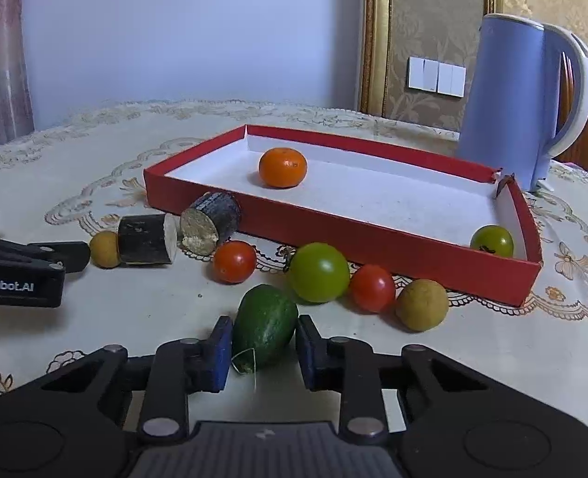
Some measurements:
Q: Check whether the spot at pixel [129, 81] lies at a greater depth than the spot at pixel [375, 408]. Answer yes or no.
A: yes
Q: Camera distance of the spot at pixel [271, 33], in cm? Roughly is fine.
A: approx. 90 cm
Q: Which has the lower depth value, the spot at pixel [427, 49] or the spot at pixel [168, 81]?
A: the spot at pixel [427, 49]
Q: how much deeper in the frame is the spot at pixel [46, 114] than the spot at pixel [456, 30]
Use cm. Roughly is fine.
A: approx. 26 cm
